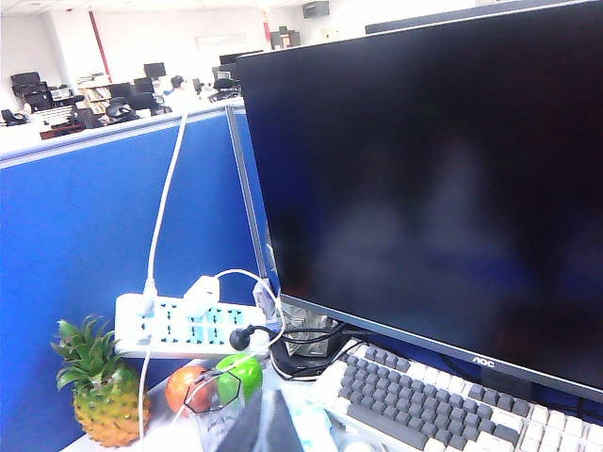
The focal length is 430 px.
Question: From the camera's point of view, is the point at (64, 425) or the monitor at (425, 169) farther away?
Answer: point at (64, 425)

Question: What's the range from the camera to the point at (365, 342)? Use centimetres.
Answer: 74.1

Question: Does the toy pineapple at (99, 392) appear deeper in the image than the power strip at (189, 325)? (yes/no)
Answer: No

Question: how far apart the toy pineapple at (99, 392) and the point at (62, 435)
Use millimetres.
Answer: 124

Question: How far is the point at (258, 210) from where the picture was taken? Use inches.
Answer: 34.9

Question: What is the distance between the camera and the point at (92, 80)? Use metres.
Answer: 6.082

